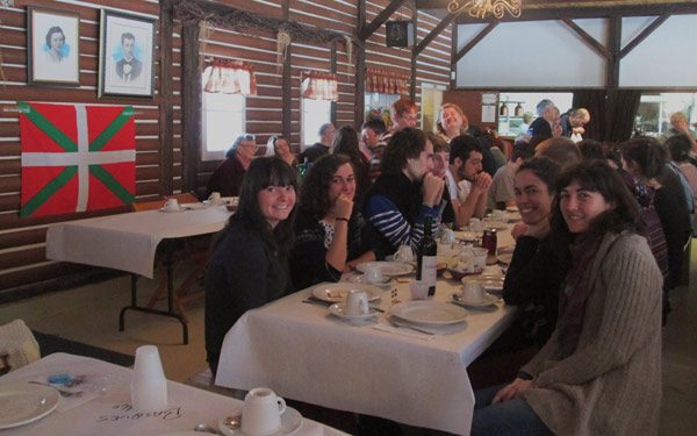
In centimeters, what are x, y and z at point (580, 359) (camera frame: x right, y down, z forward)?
(72, 44, 202)

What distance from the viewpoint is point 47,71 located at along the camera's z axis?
5.13 metres

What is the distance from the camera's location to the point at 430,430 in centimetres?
304

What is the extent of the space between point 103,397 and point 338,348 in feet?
2.54

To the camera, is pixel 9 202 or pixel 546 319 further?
pixel 9 202

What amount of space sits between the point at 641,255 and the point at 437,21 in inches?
460

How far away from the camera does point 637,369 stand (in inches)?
77.4

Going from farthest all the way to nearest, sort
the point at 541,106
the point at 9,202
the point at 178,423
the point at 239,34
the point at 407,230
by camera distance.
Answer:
the point at 541,106
the point at 239,34
the point at 9,202
the point at 407,230
the point at 178,423

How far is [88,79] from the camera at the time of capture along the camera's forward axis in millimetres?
5566

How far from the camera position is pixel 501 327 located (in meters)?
2.38

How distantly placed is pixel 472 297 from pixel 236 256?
3.04 feet

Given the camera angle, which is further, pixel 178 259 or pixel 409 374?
pixel 178 259

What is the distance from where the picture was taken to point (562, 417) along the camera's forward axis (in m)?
2.00

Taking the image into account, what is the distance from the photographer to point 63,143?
5.31 metres

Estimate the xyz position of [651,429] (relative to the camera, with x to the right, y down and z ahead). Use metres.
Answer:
(0.93, 0.65, 1.99)

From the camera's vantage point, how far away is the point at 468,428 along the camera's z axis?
1.98 metres

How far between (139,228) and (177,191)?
7.84ft

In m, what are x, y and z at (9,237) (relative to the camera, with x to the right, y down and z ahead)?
(-2.65, 0.15, 5.06)

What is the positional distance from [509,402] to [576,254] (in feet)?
1.82

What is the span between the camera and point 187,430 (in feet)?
4.98

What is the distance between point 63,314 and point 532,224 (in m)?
3.88

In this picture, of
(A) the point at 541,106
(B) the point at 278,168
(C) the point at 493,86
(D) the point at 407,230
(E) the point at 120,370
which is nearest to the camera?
(E) the point at 120,370

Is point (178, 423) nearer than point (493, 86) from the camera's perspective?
Yes
